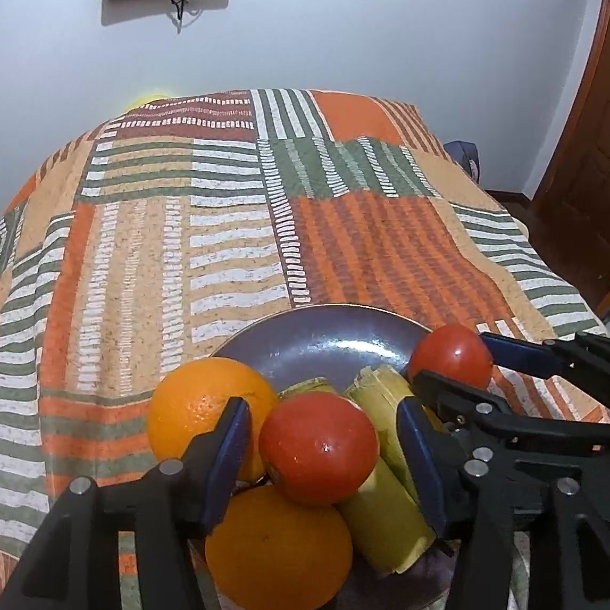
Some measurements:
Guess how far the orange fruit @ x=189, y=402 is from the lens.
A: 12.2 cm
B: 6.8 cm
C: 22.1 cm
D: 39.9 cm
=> A
